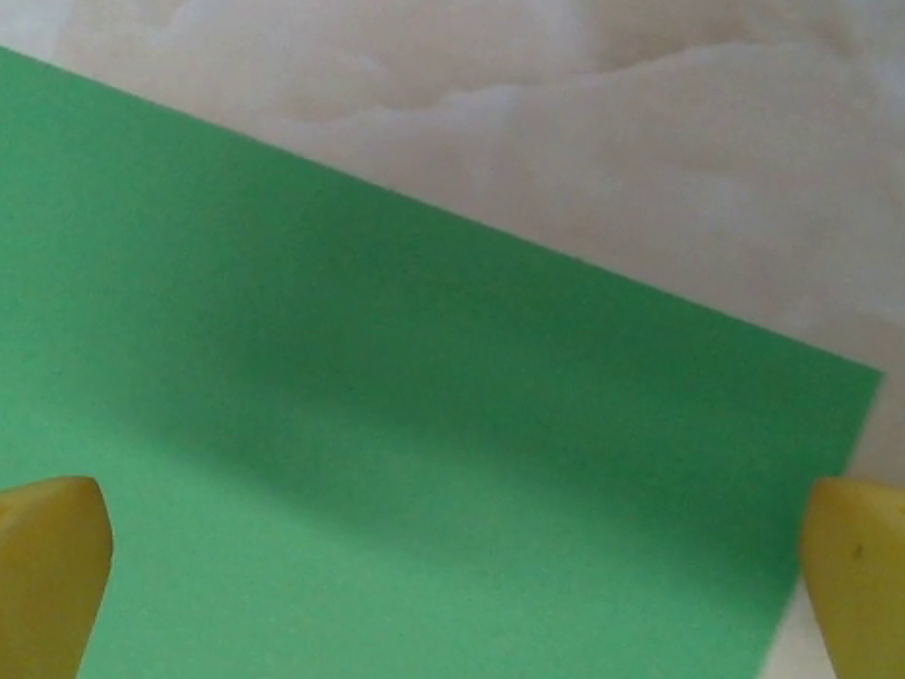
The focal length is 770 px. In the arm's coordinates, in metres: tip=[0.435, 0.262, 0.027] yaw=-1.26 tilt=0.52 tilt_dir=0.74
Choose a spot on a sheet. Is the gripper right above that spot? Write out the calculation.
Sheet: at (316, 456)
Where the gripper would land: (479, 482)
Gap right in the image ≈ -0.024 m
Gap up in the image ≈ 0.003 m
Image right, in the arm's axes = (cos(yaw), sin(yaw)) = (cos(-1.26), sin(-1.26)) = (0.306, -0.952)
Image up, in the arm's axes = (-sin(yaw), cos(yaw)) = (0.952, 0.306)
Move = gap right * image right + gap up * image up = -0.024 * (0.306, -0.952) + 0.003 * (0.952, 0.306) = (-0.004, 0.024) m
New position = tip + move = (0.435, 0.262) + (-0.004, 0.024) = (0.431, 0.286) m
Distance to move = sqrt((-0.004)^2 + 0.024^2) = 0.024 m
Lined up (within 0.02 m)? 0.024 >= 0.02, so no
